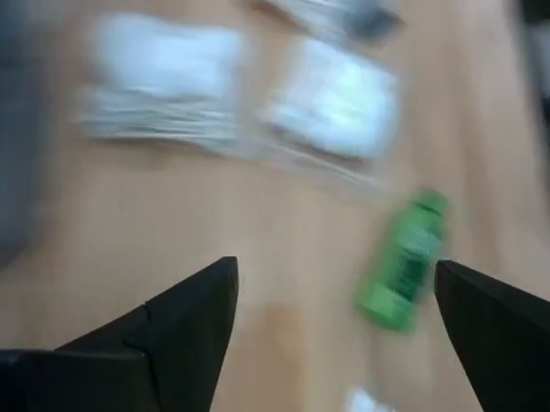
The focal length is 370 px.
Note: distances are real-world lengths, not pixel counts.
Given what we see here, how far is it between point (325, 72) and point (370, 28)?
0.263 ft

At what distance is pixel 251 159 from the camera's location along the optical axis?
0.248 m

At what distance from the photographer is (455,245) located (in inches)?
10.50

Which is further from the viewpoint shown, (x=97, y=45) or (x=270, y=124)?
(x=270, y=124)

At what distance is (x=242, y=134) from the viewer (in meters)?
0.252

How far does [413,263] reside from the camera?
22.6 cm

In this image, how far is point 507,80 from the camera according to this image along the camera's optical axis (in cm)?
32.7

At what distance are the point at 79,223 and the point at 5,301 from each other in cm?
5.1

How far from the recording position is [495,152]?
0.986 feet

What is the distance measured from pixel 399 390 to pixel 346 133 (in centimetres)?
17.1

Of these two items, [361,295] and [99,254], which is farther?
[361,295]

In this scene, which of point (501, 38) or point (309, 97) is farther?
point (501, 38)

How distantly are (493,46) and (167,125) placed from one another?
0.308m

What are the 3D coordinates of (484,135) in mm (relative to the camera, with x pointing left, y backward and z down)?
(-178, -302, -60)

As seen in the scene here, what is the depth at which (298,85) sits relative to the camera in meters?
0.256

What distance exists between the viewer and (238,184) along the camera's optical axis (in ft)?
0.793

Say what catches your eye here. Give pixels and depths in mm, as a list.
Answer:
- streaked green bottle (403, 262): 226 mm

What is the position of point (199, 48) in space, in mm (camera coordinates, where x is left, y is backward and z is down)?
(46, -236, -98)
